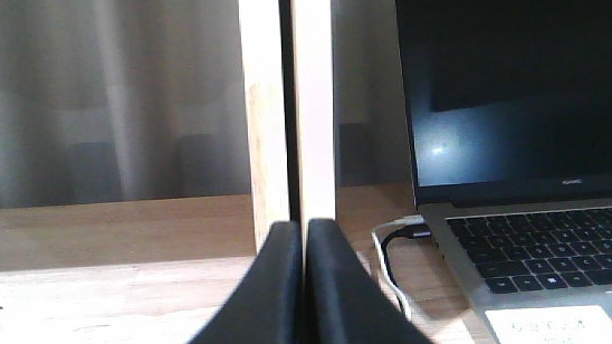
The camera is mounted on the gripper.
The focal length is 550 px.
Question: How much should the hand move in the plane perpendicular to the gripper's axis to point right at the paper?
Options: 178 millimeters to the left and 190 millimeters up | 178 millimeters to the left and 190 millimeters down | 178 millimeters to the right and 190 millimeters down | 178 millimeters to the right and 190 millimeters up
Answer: 178 millimeters to the right and 190 millimeters down

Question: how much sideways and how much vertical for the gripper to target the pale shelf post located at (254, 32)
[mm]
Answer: 19 millimeters to the left and 18 millimeters up.

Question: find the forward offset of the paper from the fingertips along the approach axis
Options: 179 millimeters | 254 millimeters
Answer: 179 millimeters

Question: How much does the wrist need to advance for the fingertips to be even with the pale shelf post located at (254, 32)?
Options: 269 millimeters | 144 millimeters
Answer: 144 millimeters

